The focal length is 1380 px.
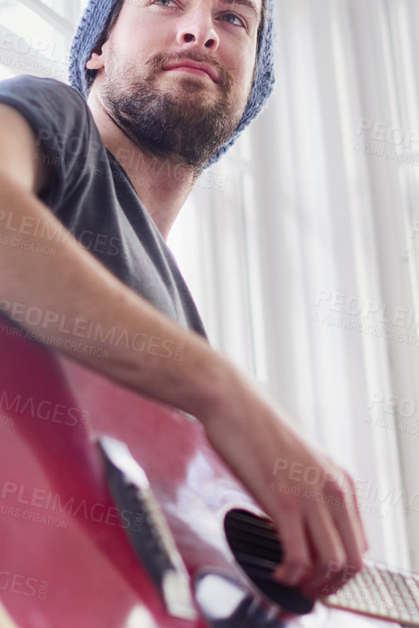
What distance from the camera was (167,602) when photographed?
118cm

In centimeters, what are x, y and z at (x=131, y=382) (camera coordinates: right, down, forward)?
(-7, 6, 124)

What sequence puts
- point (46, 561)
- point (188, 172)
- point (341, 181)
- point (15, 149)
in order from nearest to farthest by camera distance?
point (46, 561), point (15, 149), point (188, 172), point (341, 181)

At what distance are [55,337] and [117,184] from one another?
47 cm

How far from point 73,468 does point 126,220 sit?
50cm

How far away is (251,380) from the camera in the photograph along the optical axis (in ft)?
4.16

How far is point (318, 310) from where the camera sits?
2.88 m

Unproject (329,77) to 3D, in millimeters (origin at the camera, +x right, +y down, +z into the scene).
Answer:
(264, -522, 3026)

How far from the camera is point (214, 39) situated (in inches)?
72.7

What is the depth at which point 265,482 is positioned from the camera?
1.22 m

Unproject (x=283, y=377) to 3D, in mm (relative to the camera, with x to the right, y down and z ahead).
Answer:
(152, 129, 2847)

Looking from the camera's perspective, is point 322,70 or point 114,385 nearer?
point 114,385

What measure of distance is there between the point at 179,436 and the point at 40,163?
31 cm

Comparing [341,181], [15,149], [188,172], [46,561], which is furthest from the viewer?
[341,181]

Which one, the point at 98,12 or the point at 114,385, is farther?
the point at 98,12

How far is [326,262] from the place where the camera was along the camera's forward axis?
2920mm

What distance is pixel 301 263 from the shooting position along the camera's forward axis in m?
2.93

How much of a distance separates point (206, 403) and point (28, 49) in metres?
1.32

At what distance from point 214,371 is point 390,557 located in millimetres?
1552

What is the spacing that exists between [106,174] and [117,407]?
0.37 metres

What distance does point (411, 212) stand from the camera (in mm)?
3042

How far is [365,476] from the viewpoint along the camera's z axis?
2.77 meters

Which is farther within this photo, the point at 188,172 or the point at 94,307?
the point at 188,172
